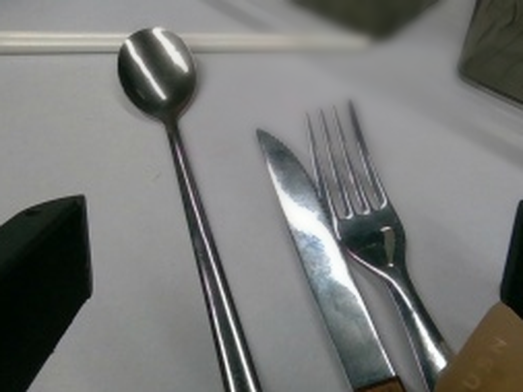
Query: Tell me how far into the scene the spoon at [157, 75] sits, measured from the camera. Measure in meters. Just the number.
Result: 0.203
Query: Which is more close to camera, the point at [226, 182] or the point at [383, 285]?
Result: point at [383, 285]
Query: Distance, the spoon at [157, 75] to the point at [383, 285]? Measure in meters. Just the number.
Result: 0.134
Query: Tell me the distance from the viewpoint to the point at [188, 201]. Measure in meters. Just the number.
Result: 0.169
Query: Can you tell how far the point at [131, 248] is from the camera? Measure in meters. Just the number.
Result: 0.160
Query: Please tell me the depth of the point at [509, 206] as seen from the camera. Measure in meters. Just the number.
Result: 0.158
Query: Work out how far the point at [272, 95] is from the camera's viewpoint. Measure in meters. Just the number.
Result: 0.204
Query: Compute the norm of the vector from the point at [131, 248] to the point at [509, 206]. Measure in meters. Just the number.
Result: 0.134
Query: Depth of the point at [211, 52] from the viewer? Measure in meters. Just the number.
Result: 0.228
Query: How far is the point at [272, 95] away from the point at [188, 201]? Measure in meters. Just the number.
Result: 0.067
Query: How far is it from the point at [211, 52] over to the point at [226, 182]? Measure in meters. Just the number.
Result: 0.088
